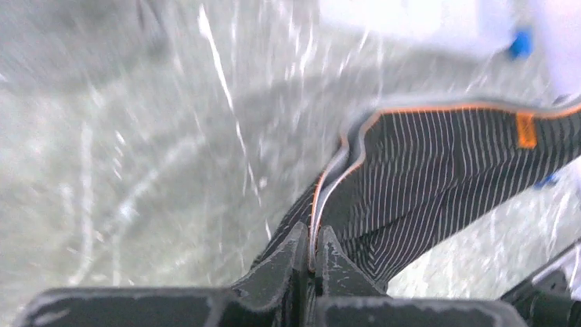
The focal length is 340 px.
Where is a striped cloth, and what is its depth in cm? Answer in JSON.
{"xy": [453, 156], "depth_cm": 23.3}
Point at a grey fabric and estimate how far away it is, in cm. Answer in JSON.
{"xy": [68, 39], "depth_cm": 26.8}
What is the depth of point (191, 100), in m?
0.315
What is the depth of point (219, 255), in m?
0.313
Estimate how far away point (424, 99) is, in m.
0.463
